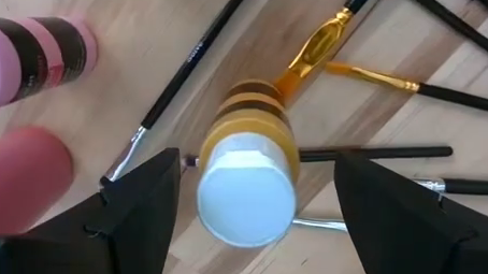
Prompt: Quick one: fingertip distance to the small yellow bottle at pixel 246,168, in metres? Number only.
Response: 0.022

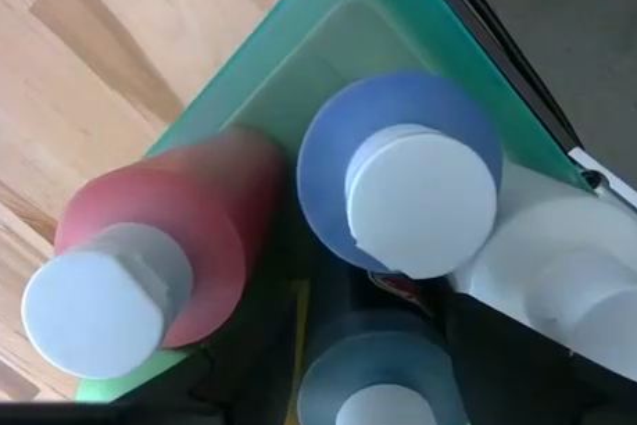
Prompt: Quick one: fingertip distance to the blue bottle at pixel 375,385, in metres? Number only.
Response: 0.017

